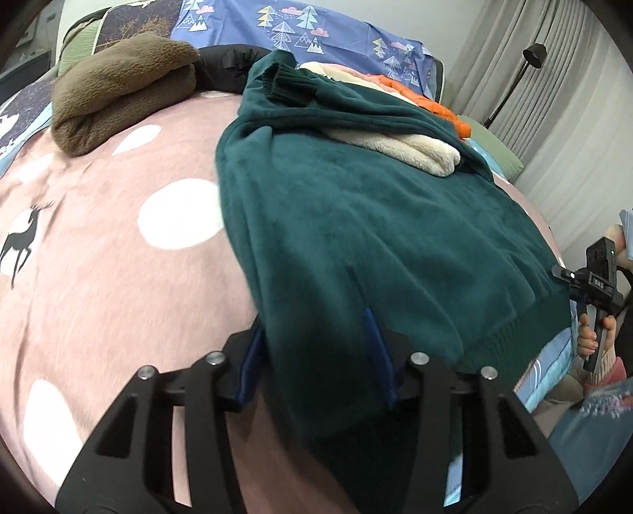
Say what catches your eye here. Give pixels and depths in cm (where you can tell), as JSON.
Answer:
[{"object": "black garment", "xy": [229, 65], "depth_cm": 27.6}, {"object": "cream fleece", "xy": [403, 150], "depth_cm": 26.7}, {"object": "blue tree-print sheet", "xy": [316, 28]}, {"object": "green sweater", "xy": [356, 221], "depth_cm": 15.8}, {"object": "folded brown fleece", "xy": [118, 94]}, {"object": "floor lamp", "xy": [531, 55]}]

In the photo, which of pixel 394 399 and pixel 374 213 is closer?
pixel 394 399

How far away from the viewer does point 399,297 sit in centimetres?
13.1

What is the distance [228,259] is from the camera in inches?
5.41

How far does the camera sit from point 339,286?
12.6cm

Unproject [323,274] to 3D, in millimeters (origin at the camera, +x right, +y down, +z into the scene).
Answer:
(3, 11, 126)

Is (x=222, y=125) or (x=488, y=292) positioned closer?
(x=488, y=292)

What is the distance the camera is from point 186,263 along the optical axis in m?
0.128

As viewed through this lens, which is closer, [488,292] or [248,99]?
[488,292]

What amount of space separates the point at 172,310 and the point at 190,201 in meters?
0.086

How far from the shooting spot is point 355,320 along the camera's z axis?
117 millimetres

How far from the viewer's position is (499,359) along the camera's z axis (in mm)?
118

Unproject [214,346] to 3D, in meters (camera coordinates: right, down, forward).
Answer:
(-0.050, 0.047, 0.105)

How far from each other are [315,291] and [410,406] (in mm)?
70

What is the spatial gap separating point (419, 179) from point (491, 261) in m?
0.122

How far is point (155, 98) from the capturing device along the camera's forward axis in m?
0.249

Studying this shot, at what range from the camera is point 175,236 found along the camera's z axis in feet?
0.449

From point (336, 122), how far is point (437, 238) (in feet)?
0.563
